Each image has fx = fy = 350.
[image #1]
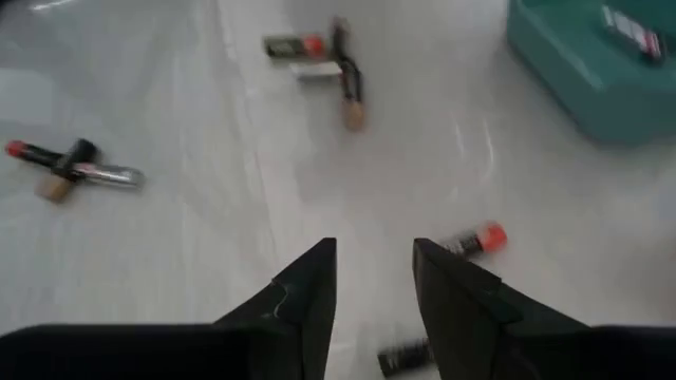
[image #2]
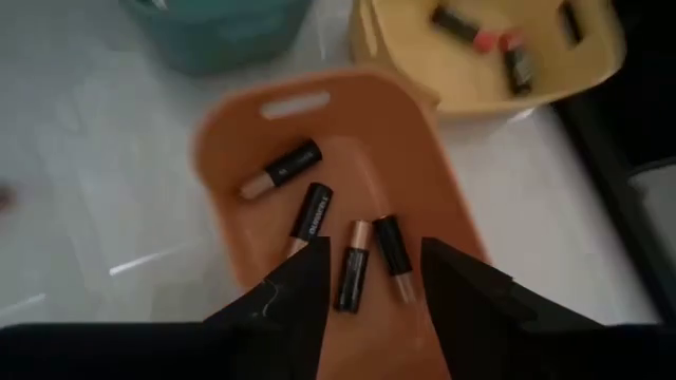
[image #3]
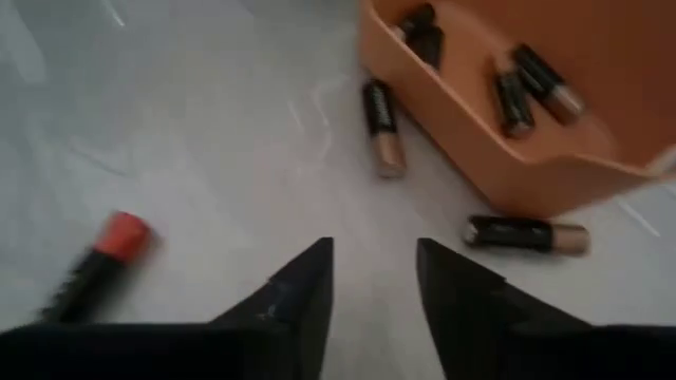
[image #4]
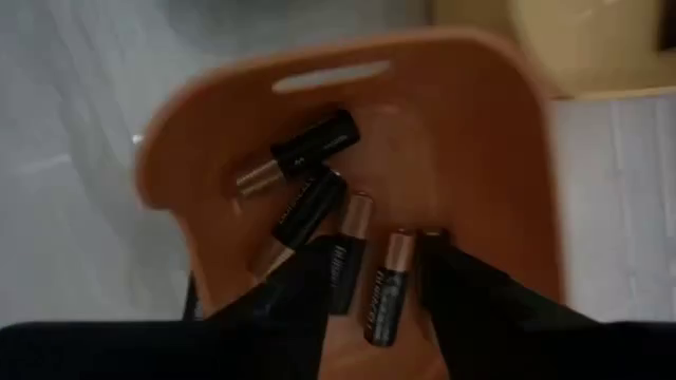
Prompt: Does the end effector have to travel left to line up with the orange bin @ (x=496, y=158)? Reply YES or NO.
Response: NO.

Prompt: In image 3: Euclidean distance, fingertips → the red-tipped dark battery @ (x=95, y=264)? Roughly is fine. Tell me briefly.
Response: Around 10 centimetres to the red-tipped dark battery @ (x=95, y=264).

